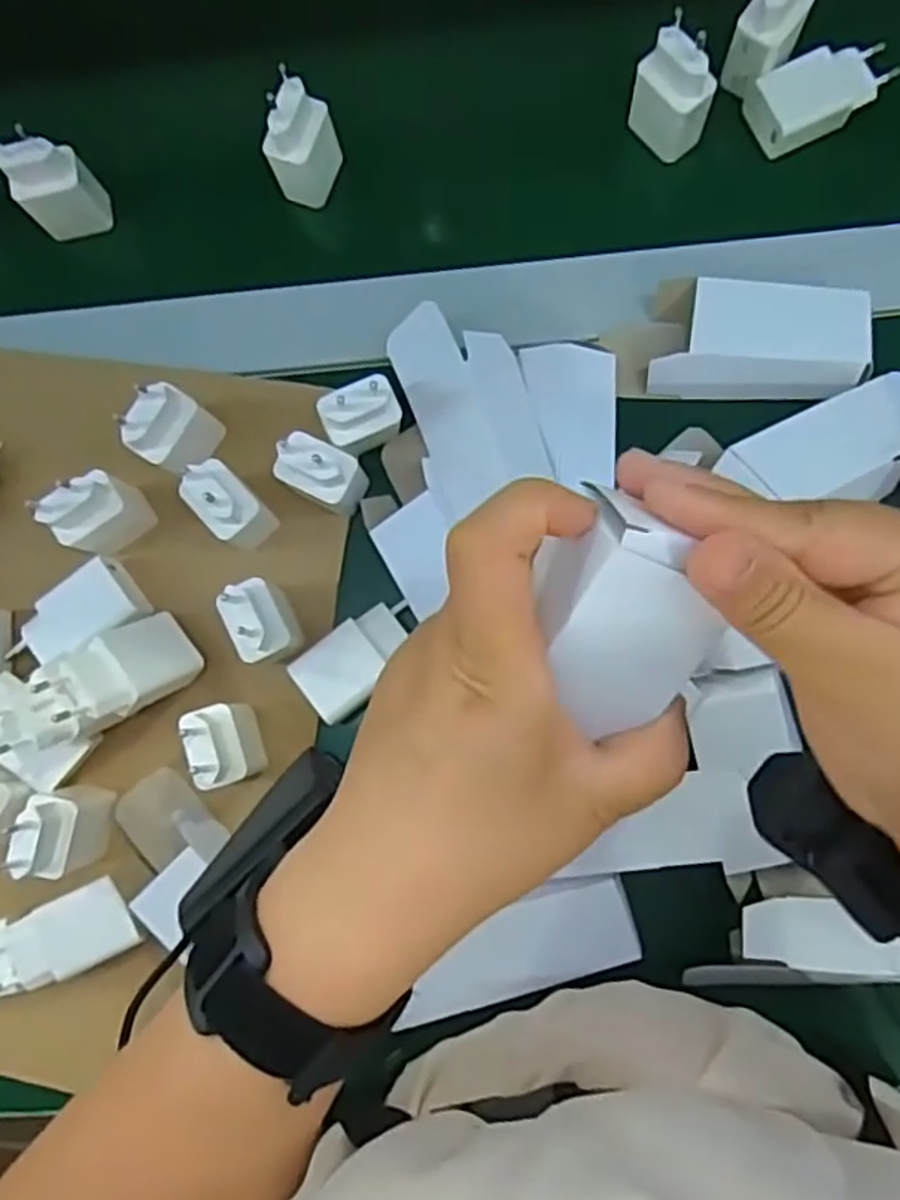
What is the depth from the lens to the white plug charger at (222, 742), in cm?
42.5
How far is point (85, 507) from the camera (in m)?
0.436
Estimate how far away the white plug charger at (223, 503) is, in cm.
44.2
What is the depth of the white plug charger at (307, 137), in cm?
47.3
